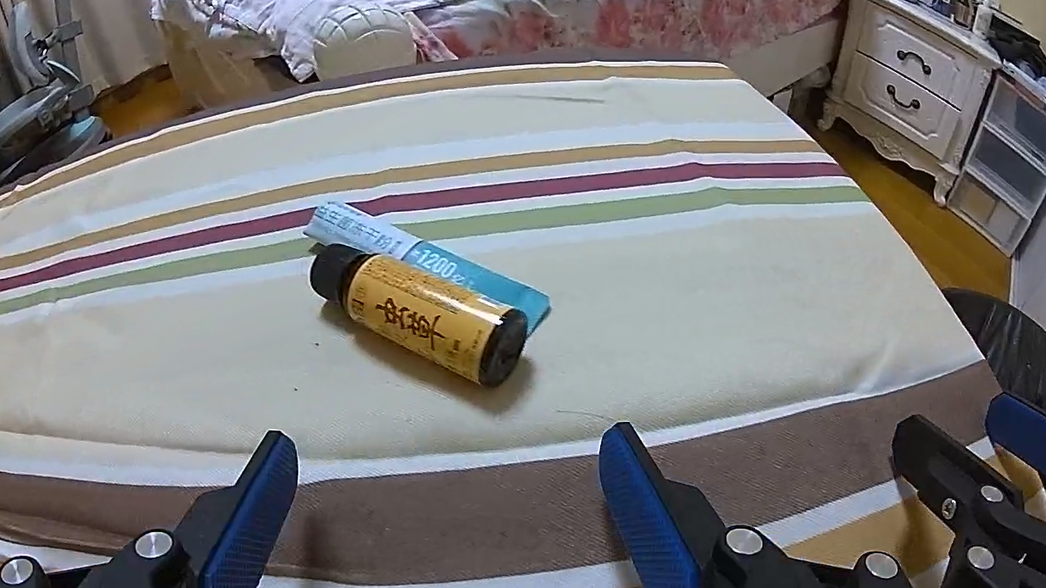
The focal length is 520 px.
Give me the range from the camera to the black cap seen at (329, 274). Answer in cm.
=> 16.3
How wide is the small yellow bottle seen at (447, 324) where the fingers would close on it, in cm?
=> 2.2
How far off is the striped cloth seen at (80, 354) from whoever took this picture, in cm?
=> 17.2
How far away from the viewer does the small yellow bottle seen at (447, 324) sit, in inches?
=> 5.5
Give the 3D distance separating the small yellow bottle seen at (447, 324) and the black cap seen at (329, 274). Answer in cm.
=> 4.7
